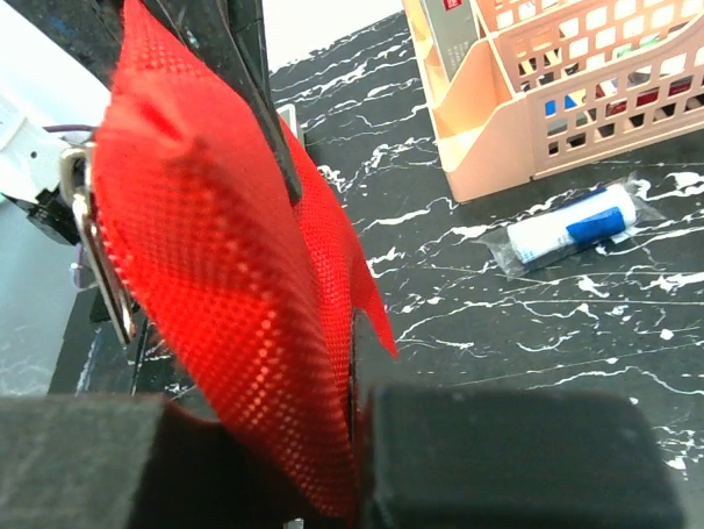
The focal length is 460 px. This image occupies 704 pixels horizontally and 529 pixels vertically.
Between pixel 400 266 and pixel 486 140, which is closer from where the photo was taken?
pixel 486 140

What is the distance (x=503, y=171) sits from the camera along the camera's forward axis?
1.220 feet

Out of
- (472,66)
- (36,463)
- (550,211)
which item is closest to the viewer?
(36,463)

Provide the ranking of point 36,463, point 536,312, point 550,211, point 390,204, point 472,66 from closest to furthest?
point 36,463 < point 536,312 < point 550,211 < point 472,66 < point 390,204

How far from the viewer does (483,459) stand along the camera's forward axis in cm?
3.1

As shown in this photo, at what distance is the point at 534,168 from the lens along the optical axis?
1.220ft

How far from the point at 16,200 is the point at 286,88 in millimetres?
348

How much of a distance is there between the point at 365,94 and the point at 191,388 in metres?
0.375

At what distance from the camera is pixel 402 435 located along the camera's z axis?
0.108 feet

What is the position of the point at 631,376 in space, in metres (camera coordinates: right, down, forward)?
(0.172, 0.069, 0.281)

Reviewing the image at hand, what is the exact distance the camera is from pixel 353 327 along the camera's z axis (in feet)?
0.385

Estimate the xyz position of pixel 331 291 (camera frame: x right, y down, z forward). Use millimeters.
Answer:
(-5, 6, 101)

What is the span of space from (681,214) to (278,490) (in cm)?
35.6

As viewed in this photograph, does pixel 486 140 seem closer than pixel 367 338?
No

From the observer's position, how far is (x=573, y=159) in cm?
36.8

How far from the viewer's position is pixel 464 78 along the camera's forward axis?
0.390 metres

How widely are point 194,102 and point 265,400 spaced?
3.9 cm

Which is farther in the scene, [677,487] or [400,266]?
[400,266]

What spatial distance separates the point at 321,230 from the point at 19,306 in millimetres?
675

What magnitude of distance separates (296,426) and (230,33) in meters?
0.070

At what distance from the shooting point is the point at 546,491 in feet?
0.098

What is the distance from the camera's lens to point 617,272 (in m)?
0.317

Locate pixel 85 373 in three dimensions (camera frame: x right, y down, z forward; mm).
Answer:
(-286, 117, 482)
